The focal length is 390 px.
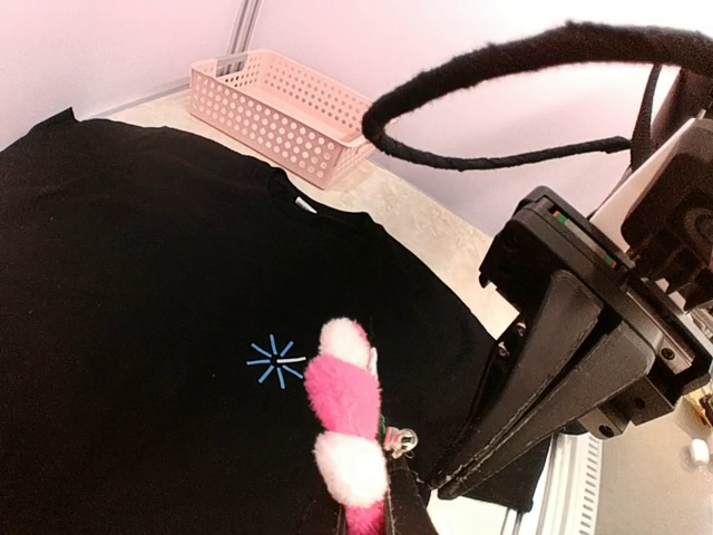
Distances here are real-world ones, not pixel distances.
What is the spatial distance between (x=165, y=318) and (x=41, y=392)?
13.1cm

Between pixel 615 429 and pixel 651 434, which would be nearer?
pixel 615 429

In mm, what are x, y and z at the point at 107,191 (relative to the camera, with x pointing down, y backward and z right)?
(-89, -385, -288)

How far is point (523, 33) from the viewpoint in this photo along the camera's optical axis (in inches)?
19.86

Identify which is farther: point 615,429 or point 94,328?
point 94,328

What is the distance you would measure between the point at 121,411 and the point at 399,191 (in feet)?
1.65

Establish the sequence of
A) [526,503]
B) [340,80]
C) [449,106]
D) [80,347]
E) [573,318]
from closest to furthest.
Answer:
[573,318] < [80,347] < [526,503] < [449,106] < [340,80]

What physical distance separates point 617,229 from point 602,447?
430 mm

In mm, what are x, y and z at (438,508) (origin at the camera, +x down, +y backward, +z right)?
(208, -292, 70)

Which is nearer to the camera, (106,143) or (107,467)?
(107,467)

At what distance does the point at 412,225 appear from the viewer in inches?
22.40

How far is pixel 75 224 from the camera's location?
0.34 m

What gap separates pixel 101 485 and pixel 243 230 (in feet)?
0.97

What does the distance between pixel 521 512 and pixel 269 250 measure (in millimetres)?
379

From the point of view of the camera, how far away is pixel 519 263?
0.455 feet

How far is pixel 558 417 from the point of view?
102 millimetres

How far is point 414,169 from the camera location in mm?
689

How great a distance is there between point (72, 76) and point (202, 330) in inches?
17.24

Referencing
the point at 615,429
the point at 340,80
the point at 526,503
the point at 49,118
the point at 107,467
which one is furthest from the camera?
the point at 340,80

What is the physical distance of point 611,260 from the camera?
0.12 meters

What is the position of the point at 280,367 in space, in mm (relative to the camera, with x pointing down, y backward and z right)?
(87, -334, -68)

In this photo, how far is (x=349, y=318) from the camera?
40.2 centimetres

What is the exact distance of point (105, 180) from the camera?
39.4cm
